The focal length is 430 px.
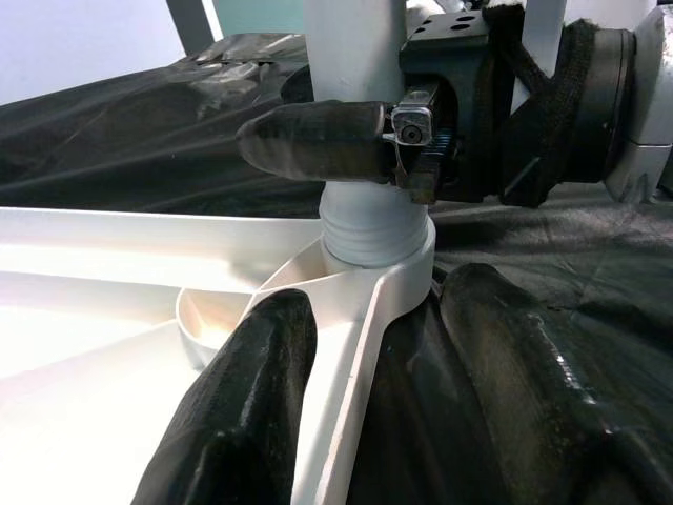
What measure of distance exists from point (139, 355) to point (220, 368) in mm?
137

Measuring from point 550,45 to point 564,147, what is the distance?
28mm

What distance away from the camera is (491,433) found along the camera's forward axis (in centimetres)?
7.7

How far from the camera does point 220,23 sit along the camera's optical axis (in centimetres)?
70.3

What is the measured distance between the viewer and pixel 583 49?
4.58 inches

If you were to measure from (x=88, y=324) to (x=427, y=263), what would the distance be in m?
0.169

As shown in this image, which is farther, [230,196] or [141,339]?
[230,196]

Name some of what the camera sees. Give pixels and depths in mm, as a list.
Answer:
- corner socket (378,237): 174 mm

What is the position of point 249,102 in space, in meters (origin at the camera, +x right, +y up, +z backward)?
(-0.082, 0.142, -0.403)

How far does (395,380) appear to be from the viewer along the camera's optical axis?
17.3 centimetres

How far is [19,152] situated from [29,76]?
18.8cm

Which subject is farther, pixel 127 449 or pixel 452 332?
pixel 127 449

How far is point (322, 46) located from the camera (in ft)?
0.452

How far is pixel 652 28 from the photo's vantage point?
0.112 m

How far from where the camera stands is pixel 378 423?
0.524ft

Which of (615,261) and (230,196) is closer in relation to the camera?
(615,261)

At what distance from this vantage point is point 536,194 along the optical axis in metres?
0.132

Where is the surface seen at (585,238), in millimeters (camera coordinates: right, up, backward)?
(129, 9, -222)
